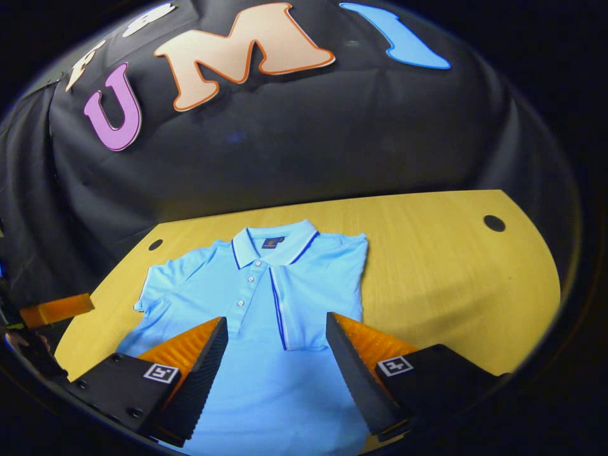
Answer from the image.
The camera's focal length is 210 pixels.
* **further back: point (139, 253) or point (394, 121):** point (139, 253)
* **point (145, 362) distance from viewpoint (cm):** 5.0
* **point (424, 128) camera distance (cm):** 32.5
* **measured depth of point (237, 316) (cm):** 24.0
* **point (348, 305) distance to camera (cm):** 22.3
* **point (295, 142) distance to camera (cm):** 37.4
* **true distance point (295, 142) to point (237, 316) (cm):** 36.4
